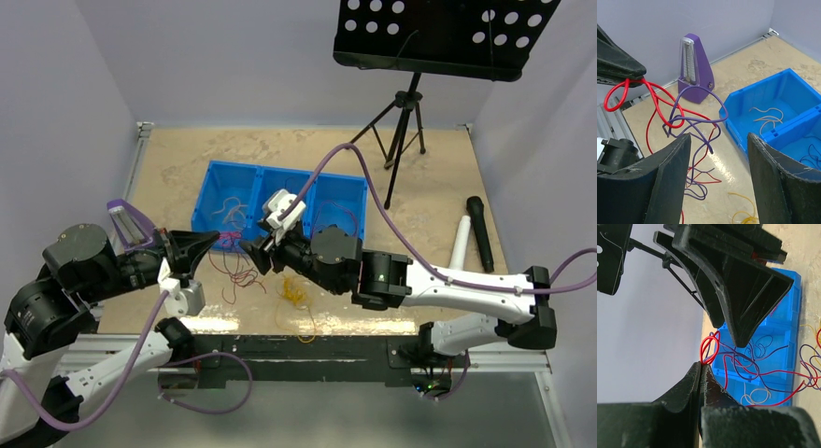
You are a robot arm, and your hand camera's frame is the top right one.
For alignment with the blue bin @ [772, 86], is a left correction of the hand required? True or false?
false
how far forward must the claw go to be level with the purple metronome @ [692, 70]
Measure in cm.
36.1 centimeters
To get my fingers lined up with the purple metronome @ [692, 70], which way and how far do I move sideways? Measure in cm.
8.0 centimeters to the left
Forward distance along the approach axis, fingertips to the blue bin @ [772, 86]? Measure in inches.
12.9 inches
